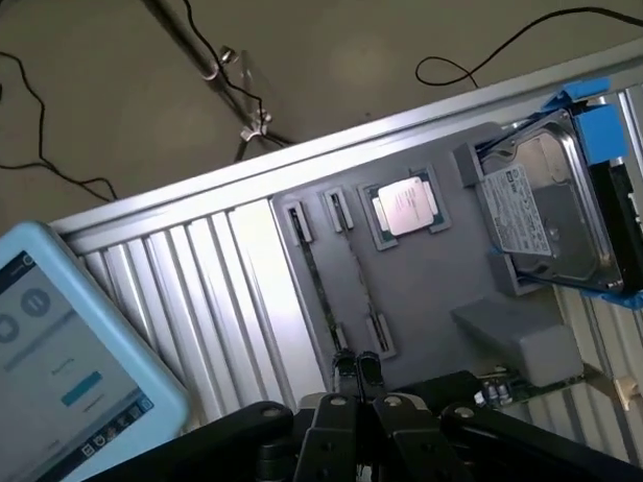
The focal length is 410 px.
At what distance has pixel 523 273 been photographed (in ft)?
1.016

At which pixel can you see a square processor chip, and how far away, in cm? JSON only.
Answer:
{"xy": [406, 208], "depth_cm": 33.7}

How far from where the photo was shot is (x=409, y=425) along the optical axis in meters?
0.094

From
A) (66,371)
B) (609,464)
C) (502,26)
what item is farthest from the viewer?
(502,26)

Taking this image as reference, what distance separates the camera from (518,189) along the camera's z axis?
269 millimetres

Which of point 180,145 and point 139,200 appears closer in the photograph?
point 139,200

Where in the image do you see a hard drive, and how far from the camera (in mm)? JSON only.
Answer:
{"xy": [547, 206], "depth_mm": 240}

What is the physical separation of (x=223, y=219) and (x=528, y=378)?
0.855 feet

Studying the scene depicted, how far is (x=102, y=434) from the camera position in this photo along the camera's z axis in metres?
0.328

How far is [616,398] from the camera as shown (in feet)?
0.770

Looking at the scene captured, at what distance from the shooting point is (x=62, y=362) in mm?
327

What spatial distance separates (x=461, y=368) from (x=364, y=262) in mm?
124

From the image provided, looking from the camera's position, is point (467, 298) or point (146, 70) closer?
point (467, 298)

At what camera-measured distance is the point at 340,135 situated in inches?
14.08

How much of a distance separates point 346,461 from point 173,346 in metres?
0.317

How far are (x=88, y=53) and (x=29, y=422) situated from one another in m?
1.223

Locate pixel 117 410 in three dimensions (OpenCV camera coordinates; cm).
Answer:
(-16.5, 13.7, 32.7)

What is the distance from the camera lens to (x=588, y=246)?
0.215 m

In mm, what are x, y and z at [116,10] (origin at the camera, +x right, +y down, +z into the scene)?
(-611, -686, 1220)
